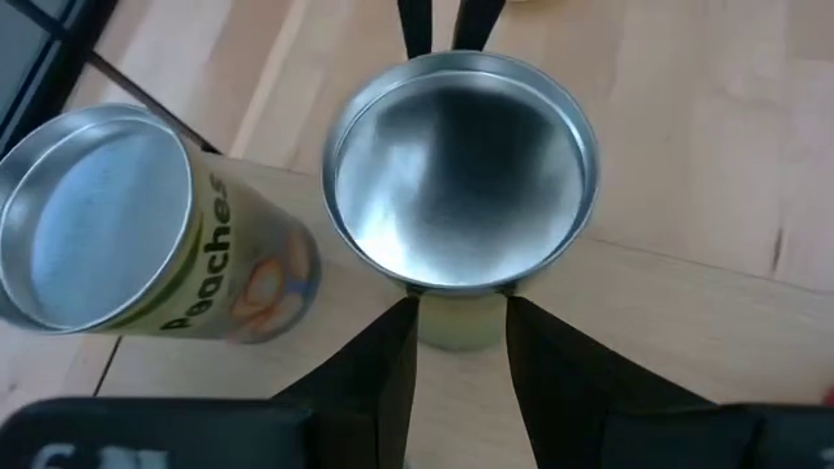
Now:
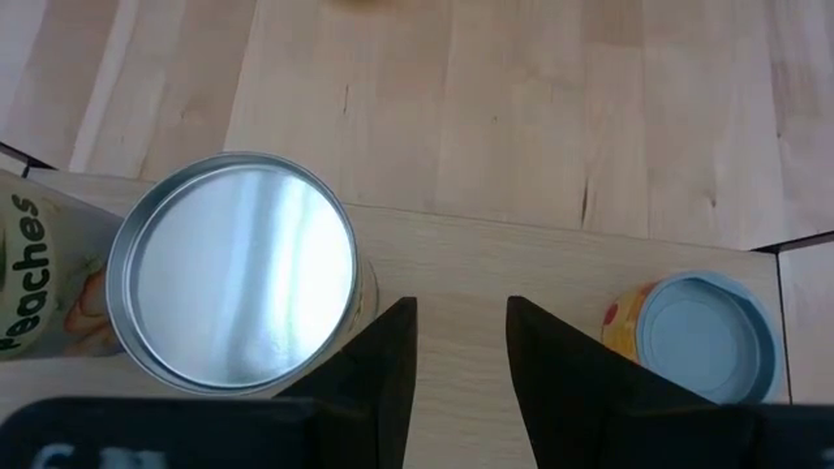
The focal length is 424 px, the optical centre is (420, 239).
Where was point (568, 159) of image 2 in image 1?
[759, 192]
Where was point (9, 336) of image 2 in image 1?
[187, 316]
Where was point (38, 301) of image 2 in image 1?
[215, 285]
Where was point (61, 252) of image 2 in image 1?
[240, 236]
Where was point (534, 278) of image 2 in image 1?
[722, 331]
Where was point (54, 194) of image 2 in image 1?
[234, 178]
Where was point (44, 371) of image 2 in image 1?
[194, 346]
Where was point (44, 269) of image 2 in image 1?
[225, 252]
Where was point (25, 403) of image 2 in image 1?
[176, 373]
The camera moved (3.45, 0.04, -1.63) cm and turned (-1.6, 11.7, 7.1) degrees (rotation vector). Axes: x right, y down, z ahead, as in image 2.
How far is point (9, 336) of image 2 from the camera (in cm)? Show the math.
Match in image 1: (187, 316)
Lens distortion: small
With the camera's turn undone = (187, 316) rotated by (1.6, -11.7, -7.1) degrees = (73, 352)
Shift in x = 73 − 9 = 64 px
Pixels from centre = 73 − 420 = -347 px
Depth = (focal length × move right − pixels from centre × move ahead) / shift = (424 × 3.45 − (-347) × (-1.63)) / 64 = (1462.8 − 565.61) / 64 = 897.19 / 64 = 14.0 cm
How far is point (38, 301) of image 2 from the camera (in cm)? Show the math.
Match in image 1: (215, 285)
Lens distortion: small
With the camera's turn undone = (215, 285) rotated by (1.6, -11.7, -7.1) degrees = (104, 312)
Shift in x = 104 − 38 = 66 px
Pixels from centre = 104 − 420 = -316 px
Depth = (focal length × move right − pixels from centre × move ahead) / shift = (424 × 3.45 − (-316) × (-1.63)) / 66 = (1462.8 − 515.08) / 66 = 947.72 / 66 = 14.4 cm
